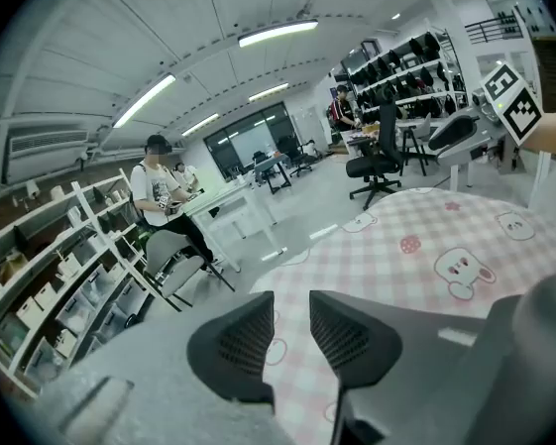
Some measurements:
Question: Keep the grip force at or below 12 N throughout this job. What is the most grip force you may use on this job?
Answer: You may use at most 12 N of grip force.

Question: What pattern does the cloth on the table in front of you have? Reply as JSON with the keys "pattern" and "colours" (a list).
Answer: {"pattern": "checked with cartoon faces", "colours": ["pink", "white"]}

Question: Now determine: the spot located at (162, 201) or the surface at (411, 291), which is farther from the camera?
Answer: spot located at (162, 201)

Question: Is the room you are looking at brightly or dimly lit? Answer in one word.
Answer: Brightly

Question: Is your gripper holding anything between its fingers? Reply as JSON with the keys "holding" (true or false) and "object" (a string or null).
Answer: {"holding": false, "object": null}

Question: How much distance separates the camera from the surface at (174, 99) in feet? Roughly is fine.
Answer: 7

